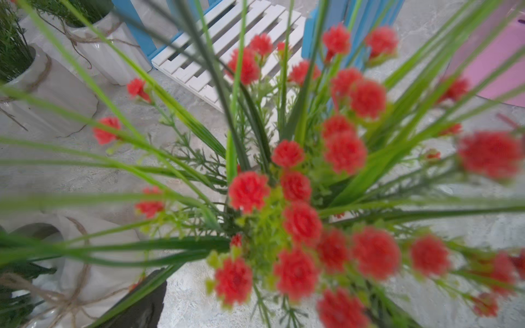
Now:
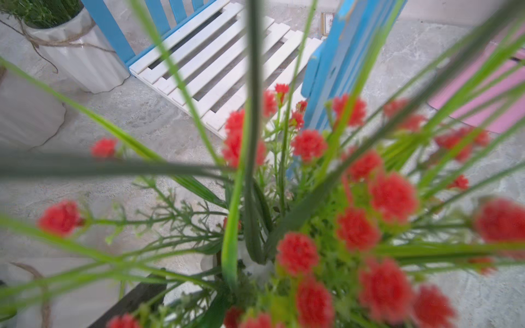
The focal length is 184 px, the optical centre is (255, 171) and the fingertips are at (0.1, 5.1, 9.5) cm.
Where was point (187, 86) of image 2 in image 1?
[202, 74]
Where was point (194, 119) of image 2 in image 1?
[209, 104]
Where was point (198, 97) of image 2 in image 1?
[212, 84]
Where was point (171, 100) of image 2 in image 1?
[189, 87]
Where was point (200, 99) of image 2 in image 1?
[214, 86]
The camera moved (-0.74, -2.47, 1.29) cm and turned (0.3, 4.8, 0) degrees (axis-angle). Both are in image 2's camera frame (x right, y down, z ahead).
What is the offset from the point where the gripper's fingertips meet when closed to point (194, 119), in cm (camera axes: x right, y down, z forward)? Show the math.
Same point in image 1: (209, 104)
Lens distortion: small, but non-square pixels can throw off triangulation
Depth by eye ≈ 25.0 cm
Right of the camera ≈ -8.4 cm
Down from the camera ≈ -6.6 cm
Offset = (right, down, depth) − fingertips = (-8.4, -6.6, 25.0) − (0.1, 5.1, 9.5) = (-8.5, -11.7, 15.5) cm
Is that point where the fingertips would close? no
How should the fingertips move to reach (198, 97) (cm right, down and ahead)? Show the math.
Same point in image 1: (212, 84)
Lens distortion: small, but non-square pixels can throw off triangulation
Depth by eye ≈ 26.9 cm
Right of the camera ≈ -8.4 cm
Down from the camera ≈ -10.1 cm
Offset = (right, down, depth) − fingertips = (-8.4, -10.1, 26.9) − (0.1, 5.1, 9.5) = (-8.5, -15.2, 17.4) cm
Is that point where the fingertips would close? no
